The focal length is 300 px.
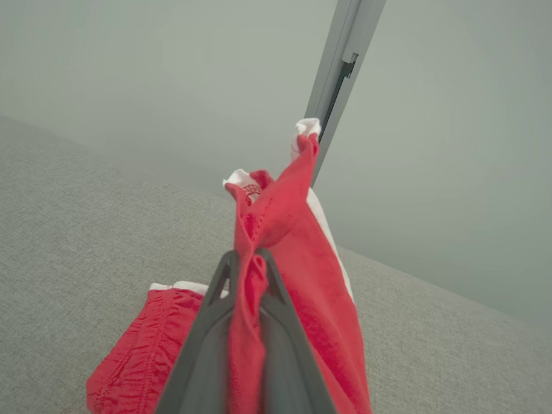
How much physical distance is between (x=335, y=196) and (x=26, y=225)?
19.73 inches

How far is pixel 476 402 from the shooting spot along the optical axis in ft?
0.75

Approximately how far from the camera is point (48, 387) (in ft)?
0.51

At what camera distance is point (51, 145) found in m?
0.36

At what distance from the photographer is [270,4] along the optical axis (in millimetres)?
483

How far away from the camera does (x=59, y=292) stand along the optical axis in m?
0.20

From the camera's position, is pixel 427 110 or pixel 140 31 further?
pixel 140 31

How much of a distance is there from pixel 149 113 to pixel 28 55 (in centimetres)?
36.8

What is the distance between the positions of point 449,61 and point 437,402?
41.9cm

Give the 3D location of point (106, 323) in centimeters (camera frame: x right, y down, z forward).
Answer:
(-12.2, 8.4, 19.5)

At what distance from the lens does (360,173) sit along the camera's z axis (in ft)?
1.86

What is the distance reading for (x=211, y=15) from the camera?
1.693 ft

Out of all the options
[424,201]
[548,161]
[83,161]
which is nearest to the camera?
[83,161]

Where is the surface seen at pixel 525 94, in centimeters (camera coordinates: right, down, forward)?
(32.5, -14.6, 42.8)

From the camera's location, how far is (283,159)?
2.033ft

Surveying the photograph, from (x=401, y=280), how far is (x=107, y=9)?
695 millimetres

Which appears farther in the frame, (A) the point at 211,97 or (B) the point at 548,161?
(A) the point at 211,97

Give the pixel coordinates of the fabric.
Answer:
(301,230)
